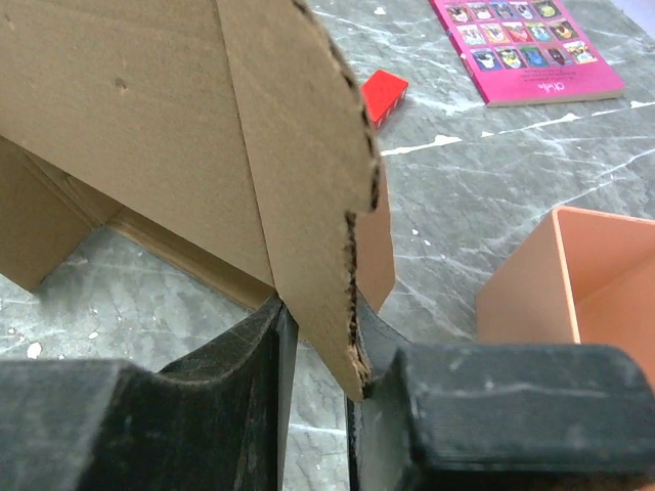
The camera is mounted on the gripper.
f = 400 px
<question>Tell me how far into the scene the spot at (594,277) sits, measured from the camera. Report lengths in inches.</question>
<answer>8.4in</answer>
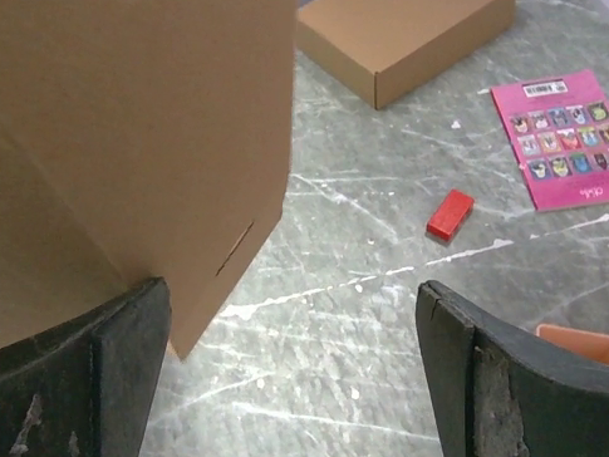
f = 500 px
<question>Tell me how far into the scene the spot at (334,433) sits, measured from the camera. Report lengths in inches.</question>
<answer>18.0in</answer>
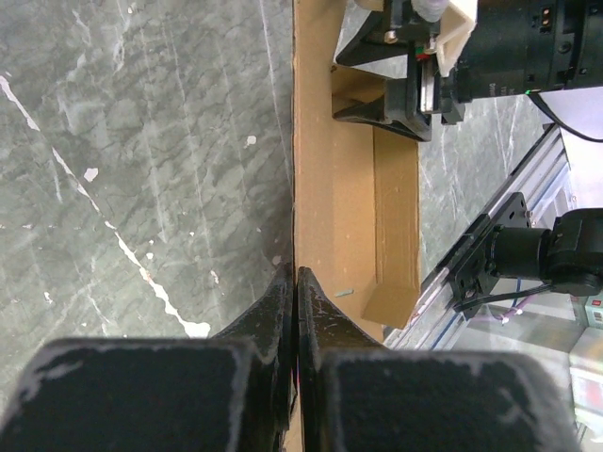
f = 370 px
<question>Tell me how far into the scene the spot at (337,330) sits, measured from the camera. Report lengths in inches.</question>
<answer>3.4in</answer>
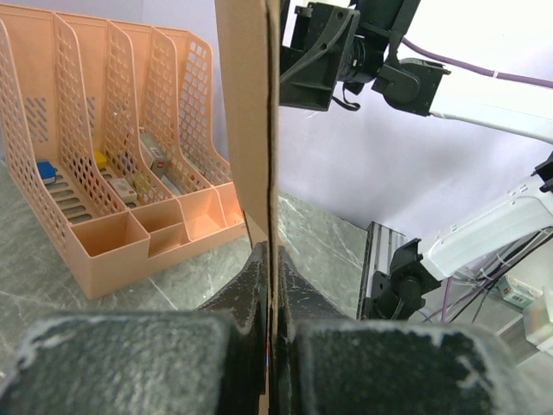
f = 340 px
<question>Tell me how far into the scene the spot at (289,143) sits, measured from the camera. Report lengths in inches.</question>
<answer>32.6in</answer>
